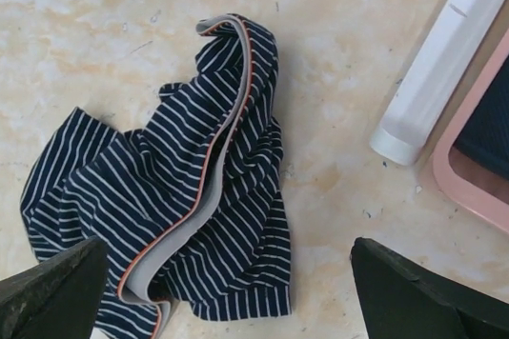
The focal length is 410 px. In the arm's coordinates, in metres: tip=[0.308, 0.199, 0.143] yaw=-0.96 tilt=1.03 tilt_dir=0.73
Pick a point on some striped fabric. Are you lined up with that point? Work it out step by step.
Striped fabric: at (166, 188)
Spot straight below the gripper: (270, 248)
Offset right in the picture: about -0.062 m
Offset up in the picture: about 0.036 m
Picture right, in the arm's axes = (cos(yaw), sin(yaw)) = (cos(-0.96), sin(-0.96)) = (0.574, -0.819)
Picture up, in the arm's axes = (-sin(yaw), cos(yaw)) = (0.819, 0.574)
Move = offset right * picture right + offset up * picture up = -0.062 * (0.574, -0.819) + 0.036 * (0.819, 0.574) = (-0.006, 0.071) m
Goal = tip + move = (0.308, 0.199) + (-0.006, 0.071) = (0.302, 0.270) m
Distance to move = sqrt((-0.006)^2 + 0.071^2) = 0.071 m
Lined up (within 0.02 m)? 0.071 >= 0.02, so no
